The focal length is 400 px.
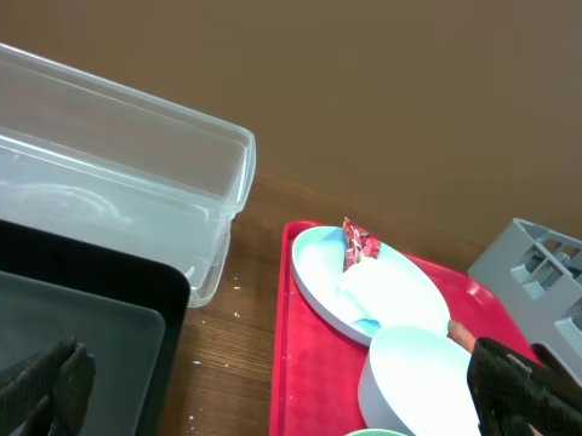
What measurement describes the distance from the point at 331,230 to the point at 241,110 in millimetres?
231

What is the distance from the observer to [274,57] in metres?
0.541

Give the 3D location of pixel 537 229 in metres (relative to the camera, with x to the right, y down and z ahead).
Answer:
(0.352, 0.016, 0.566)

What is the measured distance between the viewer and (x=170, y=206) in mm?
277

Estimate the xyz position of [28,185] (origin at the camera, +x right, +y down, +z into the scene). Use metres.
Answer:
(-0.182, -0.022, 0.266)

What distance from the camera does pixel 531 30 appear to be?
0.529 metres

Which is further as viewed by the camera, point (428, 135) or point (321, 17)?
point (428, 135)

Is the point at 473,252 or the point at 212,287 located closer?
the point at 212,287

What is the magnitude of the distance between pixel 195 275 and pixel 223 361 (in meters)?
0.074

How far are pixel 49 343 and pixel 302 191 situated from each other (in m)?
0.416

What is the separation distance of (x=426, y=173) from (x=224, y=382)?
47.9 centimetres

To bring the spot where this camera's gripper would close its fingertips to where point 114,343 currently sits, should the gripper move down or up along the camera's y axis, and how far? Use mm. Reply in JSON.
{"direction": "down", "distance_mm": 54}

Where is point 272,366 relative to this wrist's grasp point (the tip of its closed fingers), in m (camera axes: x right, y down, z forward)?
(-0.012, 0.084, 0.217)

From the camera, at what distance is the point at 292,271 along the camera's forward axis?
40.0cm

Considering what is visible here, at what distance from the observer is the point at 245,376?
29.4 centimetres

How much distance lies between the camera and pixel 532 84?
1.852ft

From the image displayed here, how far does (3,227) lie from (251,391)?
21.3 centimetres

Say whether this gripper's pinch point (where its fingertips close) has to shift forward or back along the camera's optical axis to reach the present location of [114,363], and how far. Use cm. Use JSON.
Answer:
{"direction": "forward", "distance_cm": 16.5}

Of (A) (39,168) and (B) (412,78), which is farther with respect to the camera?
(B) (412,78)

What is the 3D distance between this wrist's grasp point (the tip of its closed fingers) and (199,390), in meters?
0.204

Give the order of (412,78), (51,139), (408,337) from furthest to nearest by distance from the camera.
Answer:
(412,78) > (51,139) > (408,337)

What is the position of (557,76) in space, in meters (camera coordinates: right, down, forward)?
(0.375, -0.199, 0.560)

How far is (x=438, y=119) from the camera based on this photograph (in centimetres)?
59.0

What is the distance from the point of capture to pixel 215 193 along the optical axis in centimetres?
46.9

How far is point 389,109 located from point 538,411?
555 millimetres

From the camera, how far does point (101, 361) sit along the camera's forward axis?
0.844 ft

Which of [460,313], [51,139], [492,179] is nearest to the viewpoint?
[51,139]
